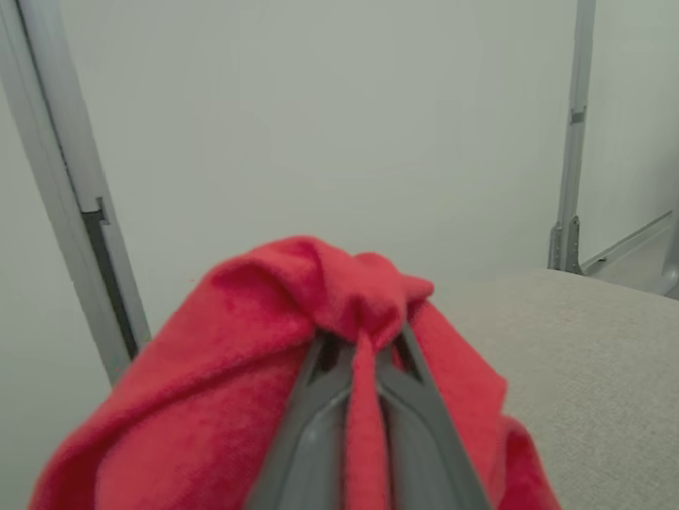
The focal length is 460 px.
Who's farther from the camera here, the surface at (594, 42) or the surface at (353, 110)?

The surface at (594, 42)

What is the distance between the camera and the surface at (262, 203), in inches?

Roughly 28.3 in

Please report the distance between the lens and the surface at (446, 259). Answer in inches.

Roughly 39.8 in

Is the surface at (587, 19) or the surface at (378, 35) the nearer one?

The surface at (378, 35)

